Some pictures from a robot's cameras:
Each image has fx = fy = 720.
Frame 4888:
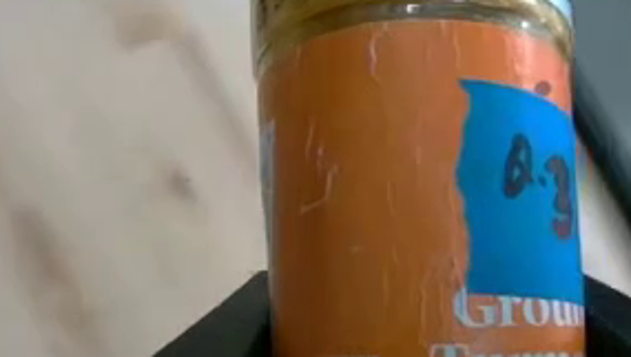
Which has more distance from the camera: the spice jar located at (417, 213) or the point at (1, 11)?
Probably the point at (1, 11).
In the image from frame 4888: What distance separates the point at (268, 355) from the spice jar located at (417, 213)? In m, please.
Straight line: 0.025 metres.
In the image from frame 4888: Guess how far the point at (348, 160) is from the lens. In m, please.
About 0.077 metres.
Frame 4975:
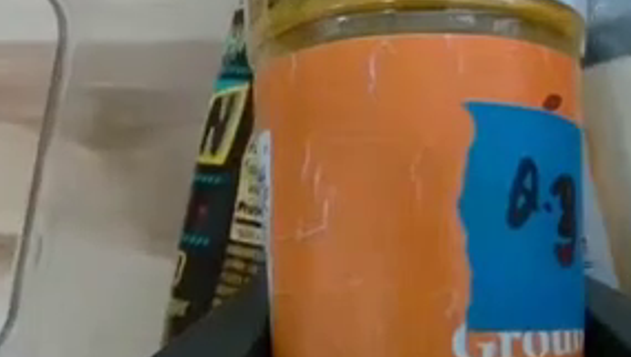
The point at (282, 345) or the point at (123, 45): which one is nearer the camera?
The point at (282, 345) is closer to the camera.
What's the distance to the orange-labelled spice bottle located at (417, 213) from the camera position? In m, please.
Roughly 0.075 metres.
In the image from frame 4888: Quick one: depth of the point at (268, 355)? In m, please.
I'd say 0.084 metres.
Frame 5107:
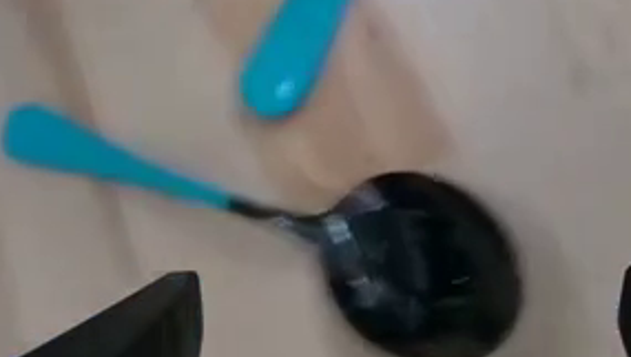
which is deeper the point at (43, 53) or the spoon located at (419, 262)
My answer is the point at (43, 53).
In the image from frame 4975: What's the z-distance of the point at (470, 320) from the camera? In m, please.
It's about 0.073 metres away.
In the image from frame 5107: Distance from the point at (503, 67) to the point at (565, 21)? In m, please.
Estimated: 0.014 metres.
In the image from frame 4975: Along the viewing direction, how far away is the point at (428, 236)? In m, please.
Close to 0.074 metres.
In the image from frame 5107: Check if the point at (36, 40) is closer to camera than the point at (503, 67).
No.
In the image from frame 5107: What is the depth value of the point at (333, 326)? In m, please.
I'd say 0.153 metres.
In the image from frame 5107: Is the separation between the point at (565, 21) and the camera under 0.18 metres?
Yes.
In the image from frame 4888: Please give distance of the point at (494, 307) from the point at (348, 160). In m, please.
The distance is about 0.021 metres.
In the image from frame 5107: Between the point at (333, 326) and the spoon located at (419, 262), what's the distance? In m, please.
Straight line: 0.035 metres.
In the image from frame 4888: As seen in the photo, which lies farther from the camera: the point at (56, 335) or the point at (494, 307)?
The point at (56, 335), I'd say.
